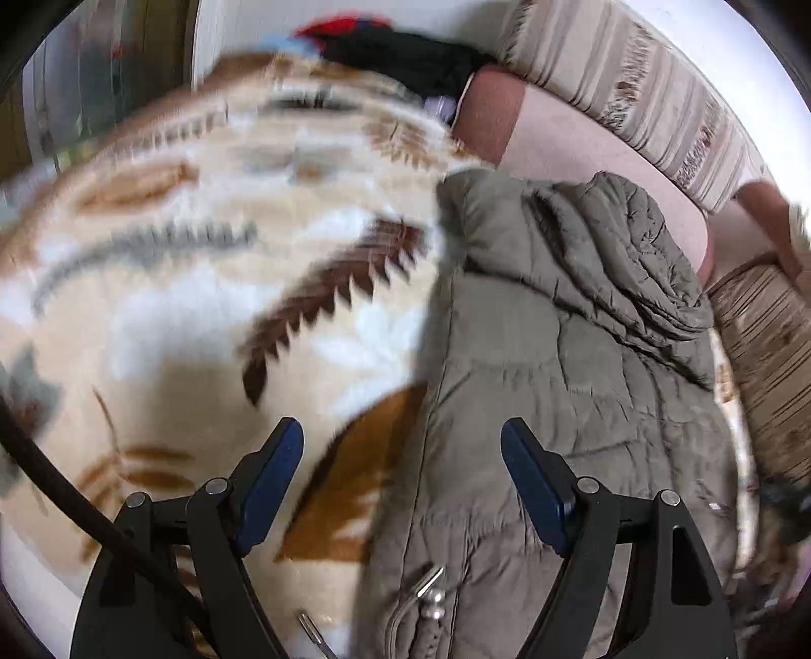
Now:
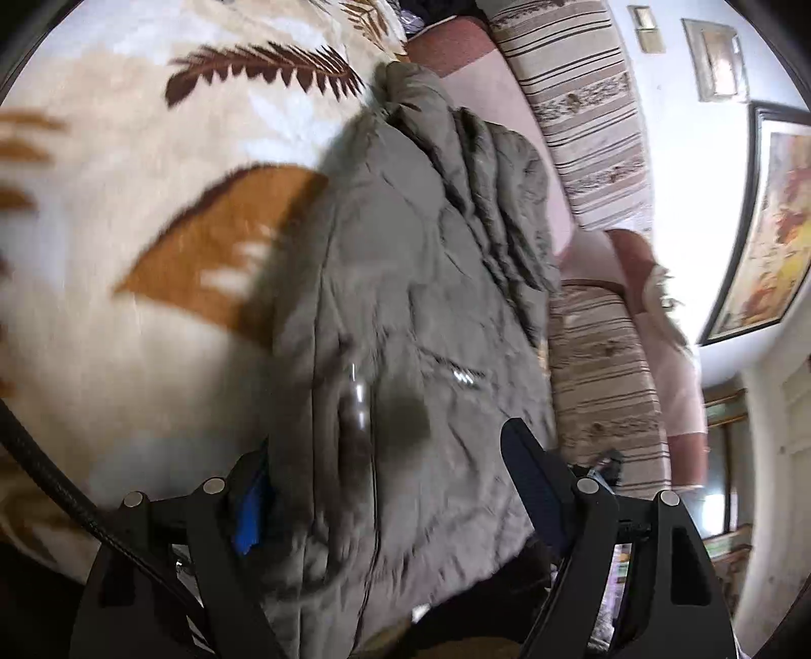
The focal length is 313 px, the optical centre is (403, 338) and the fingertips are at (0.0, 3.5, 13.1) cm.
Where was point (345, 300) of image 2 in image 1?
[431, 532]
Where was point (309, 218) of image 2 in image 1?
[406, 456]
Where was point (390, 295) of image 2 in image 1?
[486, 504]
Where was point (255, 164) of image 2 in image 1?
[349, 422]
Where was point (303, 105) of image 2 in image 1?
[373, 317]
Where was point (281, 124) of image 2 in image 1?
[360, 356]
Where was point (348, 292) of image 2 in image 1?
[435, 524]
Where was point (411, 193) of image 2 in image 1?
[511, 353]
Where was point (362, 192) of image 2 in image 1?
[450, 405]
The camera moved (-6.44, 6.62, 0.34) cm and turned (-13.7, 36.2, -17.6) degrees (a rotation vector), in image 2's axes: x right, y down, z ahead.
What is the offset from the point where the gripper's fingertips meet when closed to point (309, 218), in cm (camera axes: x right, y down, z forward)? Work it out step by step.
Same point in image 1: (406, 456)
Lens distortion: small
With the camera's turn undone = (406, 456) rotated by (13.7, -36.2, 17.6) degrees = (154, 353)
Shift in x = 154 − 309 = -155 px
Pixels from centre = 154 − 403 = -249 px
Depth = (focal length × move right − pixels from centre × move ahead) ÷ shift = (313 × (-6.44) − (-249) × 0.34) ÷ (-155) = (-2015.72 − (-84.66)) ÷ (-155) = -1931.06 ÷ (-155) = 12.5 cm
Right of the camera ≈ -4.1 cm
Down from the camera ≈ -5.2 cm
Offset = (right, down, depth) − fingertips = (-4.1, -5.2, 12.5) − (0.0, 3.5, 13.1) = (-4.1, -8.7, -0.6) cm
If I closed now, would that point be between the fingertips? no
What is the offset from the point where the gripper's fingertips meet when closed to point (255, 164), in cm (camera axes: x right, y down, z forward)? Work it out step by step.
Same point in image 1: (349, 422)
Lens distortion: too large to triangulate
Depth by eye ≈ 12.0 cm
Right of the camera ≈ -7.1 cm
Down from the camera ≈ -8.3 cm
Offset = (right, down, depth) − fingertips = (-7.1, -8.3, 12.0) − (0.0, 3.5, 13.1) = (-7.1, -11.8, -1.1) cm
If I closed now, would that point be between the fingertips? no
